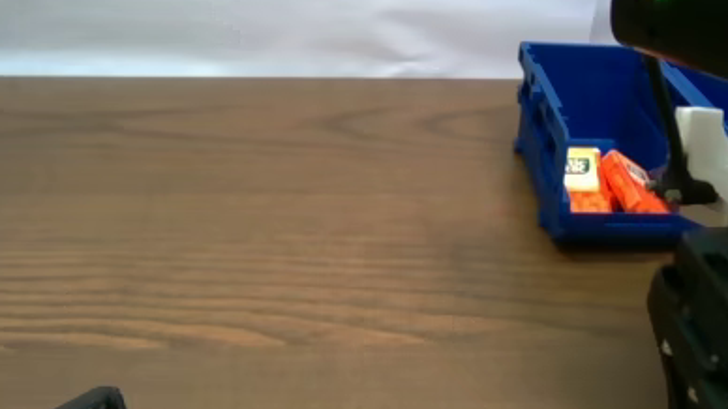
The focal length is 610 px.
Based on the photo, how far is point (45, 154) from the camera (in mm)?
493

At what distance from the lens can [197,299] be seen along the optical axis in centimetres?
35.2

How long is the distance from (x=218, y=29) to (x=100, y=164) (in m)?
0.189

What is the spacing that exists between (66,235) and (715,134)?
37.7 centimetres

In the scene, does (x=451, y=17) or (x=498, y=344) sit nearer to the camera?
(x=498, y=344)

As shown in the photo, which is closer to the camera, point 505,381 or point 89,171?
point 505,381

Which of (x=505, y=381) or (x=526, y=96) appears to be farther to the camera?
(x=526, y=96)

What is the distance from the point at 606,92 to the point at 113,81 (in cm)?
45.8

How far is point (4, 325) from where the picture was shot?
0.339 m

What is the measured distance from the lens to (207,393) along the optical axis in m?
0.297

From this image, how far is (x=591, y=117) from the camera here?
47.8cm

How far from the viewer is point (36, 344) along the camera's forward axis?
327 mm

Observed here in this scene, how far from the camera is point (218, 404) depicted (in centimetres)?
29.2

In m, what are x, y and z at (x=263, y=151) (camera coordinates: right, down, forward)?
(-0.079, -0.043, 0.495)

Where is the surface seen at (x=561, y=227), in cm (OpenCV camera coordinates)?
(12.1, 1.4, 36.2)

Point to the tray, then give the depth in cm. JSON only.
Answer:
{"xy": [546, 175], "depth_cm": 38.3}

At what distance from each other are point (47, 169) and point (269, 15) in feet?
0.786

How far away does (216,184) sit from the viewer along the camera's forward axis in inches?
17.81
